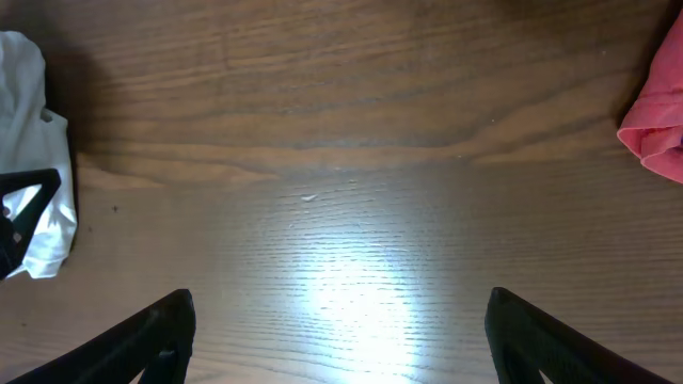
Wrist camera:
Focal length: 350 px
Prompt: What distance is the cloth located at column 34, row 147 from the camera at?
Response: The cloth located at column 34, row 147 has a depth from the camera of 27.2 cm.

Prompt: Tell me the sideways offset of the cloth located at column 34, row 147 relative to the end effector.
Response: I need to move sideways to line up with the cloth located at column 34, row 147, and the move is 24.2 cm to the left.

